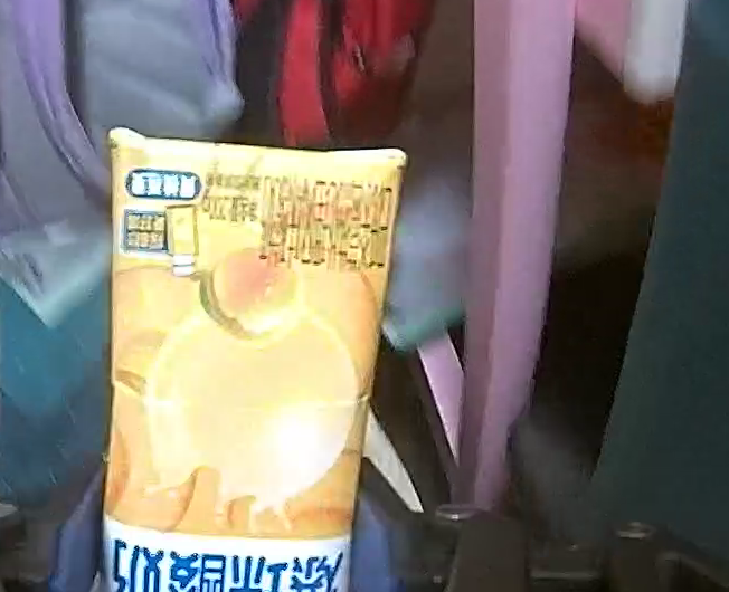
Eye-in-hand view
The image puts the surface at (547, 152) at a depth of 40 centimeters.
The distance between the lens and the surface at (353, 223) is 11 centimeters.
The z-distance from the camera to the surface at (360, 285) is 11 centimeters.
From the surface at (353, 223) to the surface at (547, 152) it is 31 centimeters.
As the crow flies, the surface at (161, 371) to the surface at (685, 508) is 21 centimeters.
